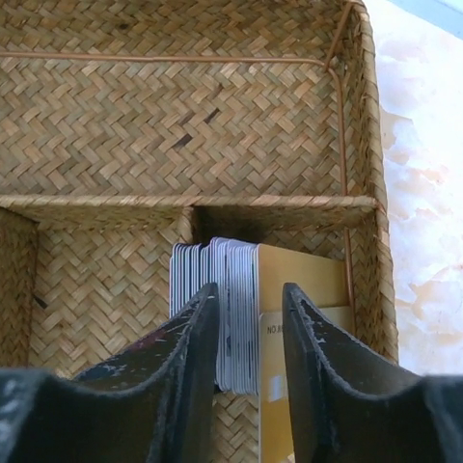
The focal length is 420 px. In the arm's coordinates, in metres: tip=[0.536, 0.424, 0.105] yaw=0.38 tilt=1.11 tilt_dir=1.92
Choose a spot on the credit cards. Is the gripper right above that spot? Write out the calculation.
Credit cards: at (232, 259)
Where the gripper would land: (250, 292)
Offset right in the picture ~ -0.006 m
Offset up in the picture ~ 0.012 m
Picture right, in the arm's axes = (cos(yaw), sin(yaw)) = (cos(0.38), sin(0.38)) = (0.929, 0.371)
Picture up, in the arm's axes = (-sin(yaw), cos(yaw)) = (-0.371, 0.929)
Move = offset right * picture right + offset up * picture up = -0.006 * (0.929, 0.371) + 0.012 * (-0.371, 0.929) = (-0.010, 0.009) m
Goal = tip + move = (0.536, 0.424) + (-0.010, 0.009) = (0.526, 0.433) m
Length of the move = sqrt((-0.010)**2 + 0.009**2) = 0.013 m
Lined up (within 0.02 m)? 0.013 < 0.02, so yes
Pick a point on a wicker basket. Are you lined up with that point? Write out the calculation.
Wicker basket: at (114, 125)
Where the gripper would land: (250, 292)
Offset right in the picture ~ -0.074 m
Offset up in the picture ~ 0.098 m
Picture right, in the arm's axes = (cos(yaw), sin(yaw)) = (cos(0.38), sin(0.38)) = (0.929, 0.371)
Picture up, in the arm's axes = (-sin(yaw), cos(yaw)) = (-0.371, 0.929)
Move = offset right * picture right + offset up * picture up = -0.074 * (0.929, 0.371) + 0.098 * (-0.371, 0.929) = (-0.105, 0.064) m
Goal = tip + move = (0.536, 0.424) + (-0.105, 0.064) = (0.431, 0.488) m
Length of the move = sqrt((-0.105)**2 + 0.064**2) = 0.123 m
Lined up (within 0.02 m)? 0.123 >= 0.02, so no
